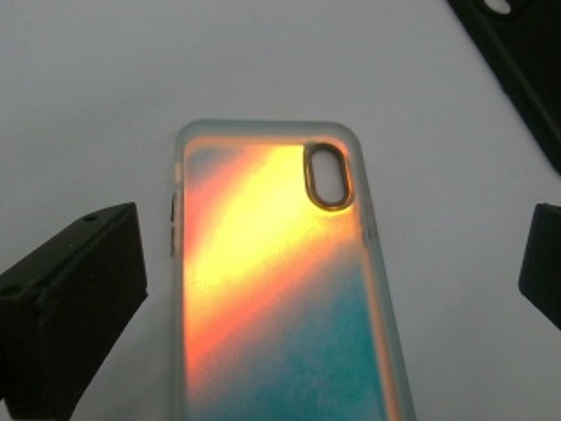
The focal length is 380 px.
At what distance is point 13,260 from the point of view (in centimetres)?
12.8

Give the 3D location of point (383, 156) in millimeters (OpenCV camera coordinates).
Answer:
(46, -24, 171)

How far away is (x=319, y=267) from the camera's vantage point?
0.14 m

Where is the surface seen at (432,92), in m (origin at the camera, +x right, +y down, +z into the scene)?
(0.078, -0.061, 0.194)

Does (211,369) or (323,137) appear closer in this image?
(211,369)

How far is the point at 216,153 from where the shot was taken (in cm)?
15.8

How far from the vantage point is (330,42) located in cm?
19.7

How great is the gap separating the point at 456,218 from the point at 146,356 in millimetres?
134

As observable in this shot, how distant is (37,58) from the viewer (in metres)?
0.16

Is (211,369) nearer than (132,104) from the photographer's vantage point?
Yes

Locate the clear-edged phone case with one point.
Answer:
(283, 281)

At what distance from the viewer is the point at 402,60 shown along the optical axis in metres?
0.20

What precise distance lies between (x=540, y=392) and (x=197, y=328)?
12.9 centimetres

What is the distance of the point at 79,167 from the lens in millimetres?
146

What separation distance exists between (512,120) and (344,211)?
0.374ft

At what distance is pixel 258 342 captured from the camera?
13.0cm

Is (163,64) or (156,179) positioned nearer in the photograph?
(156,179)
